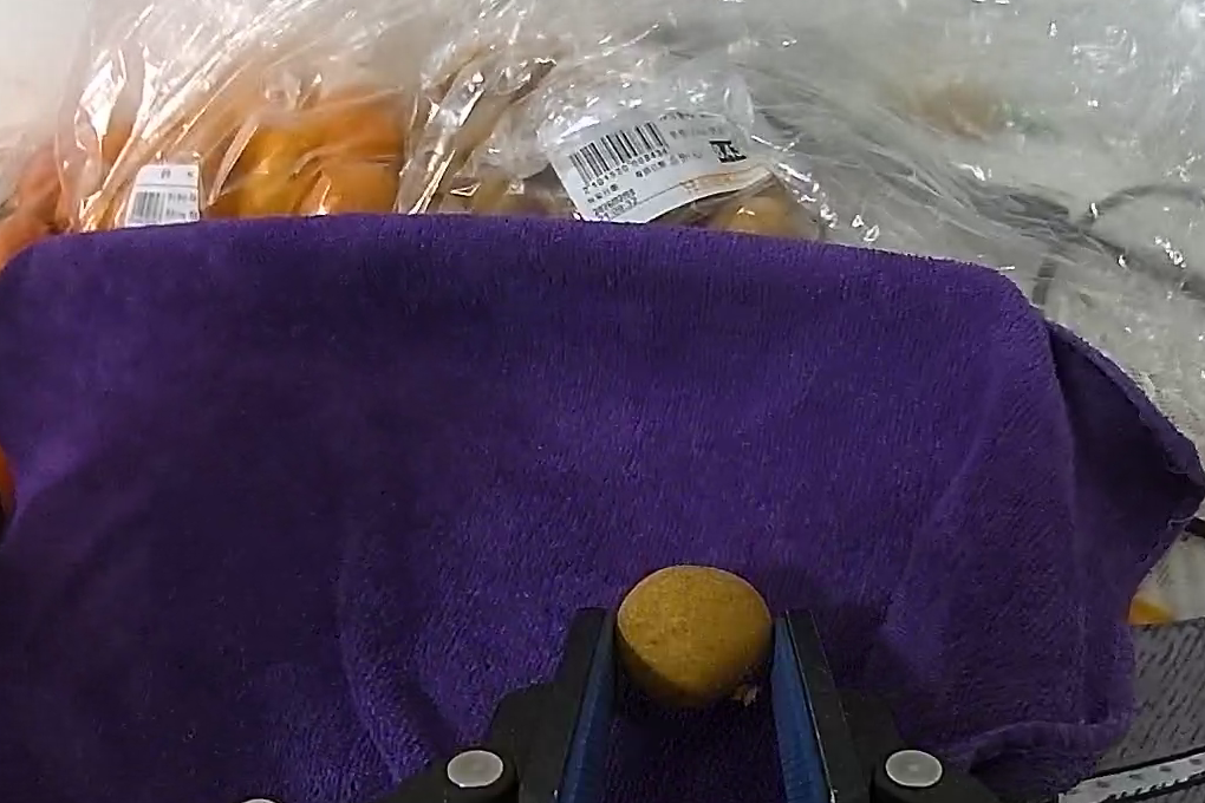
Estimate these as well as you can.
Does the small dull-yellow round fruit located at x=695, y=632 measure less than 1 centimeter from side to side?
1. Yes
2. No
2
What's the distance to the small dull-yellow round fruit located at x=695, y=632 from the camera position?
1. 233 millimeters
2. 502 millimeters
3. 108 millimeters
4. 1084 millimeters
3
